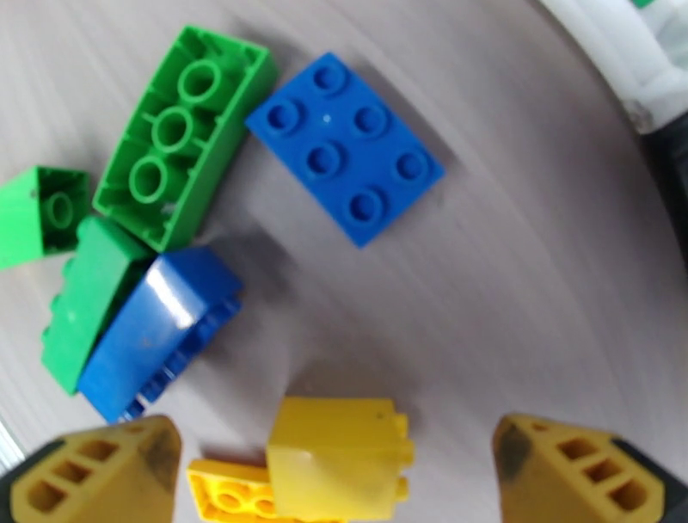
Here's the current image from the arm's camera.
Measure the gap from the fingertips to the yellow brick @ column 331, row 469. 0.4 in
